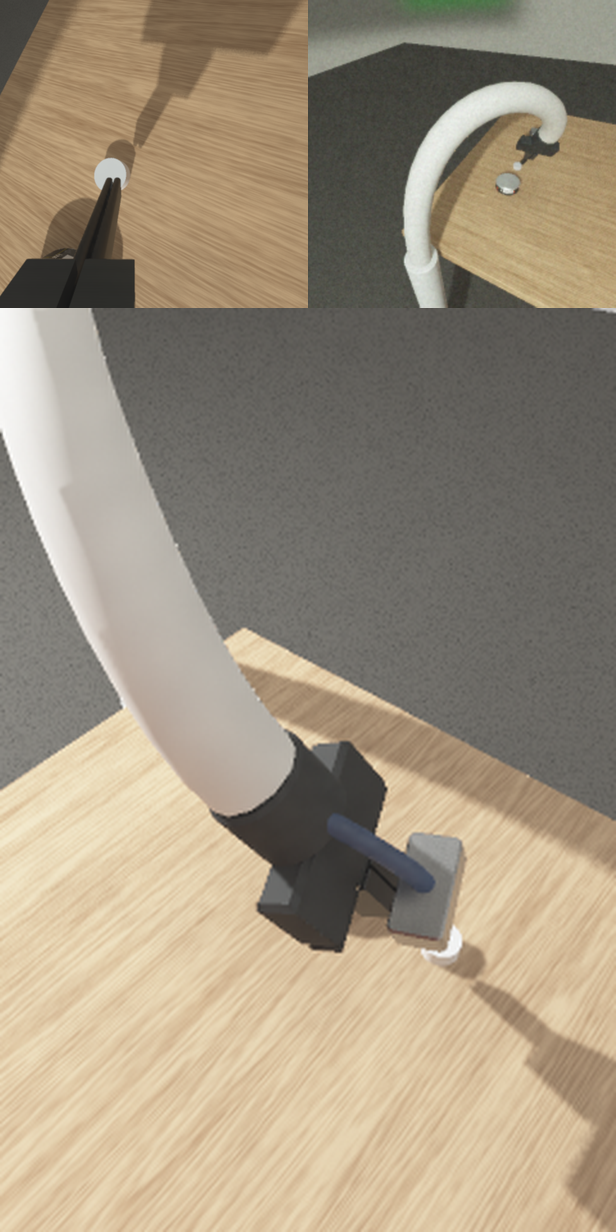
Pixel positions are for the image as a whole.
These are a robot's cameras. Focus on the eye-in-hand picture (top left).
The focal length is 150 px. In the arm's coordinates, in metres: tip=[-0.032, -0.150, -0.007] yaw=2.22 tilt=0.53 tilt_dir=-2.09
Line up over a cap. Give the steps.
Cap: pixel (112, 171)
Spot straight below the gripper: (126, 187)
Gap right in the image ≈ -0.010 m
Gap up in the image ≈ 0.015 m
Image right, in the arm's axes = (cos(yaw), sin(yaw)) = (cos(2.22), sin(2.22)) = (-0.605, 0.797)
Image up, in the arm's axes = (-sin(yaw), cos(yaw)) = (-0.797, -0.605)
Move = gap right × image right + gap up × image up = -0.010 × (-0.605, 0.797) + 0.015 × (-0.797, -0.605) = (-0.006, -0.017) m
Goal = tip + move = (-0.032, -0.150) + (-0.006, -0.017) = (-0.038, -0.167) m
Distance to move = √((-0.006)² + (-0.017)²) = 0.018 m
Lined up before moving (within 0.02 m)? 0.018 < 0.02, so yes
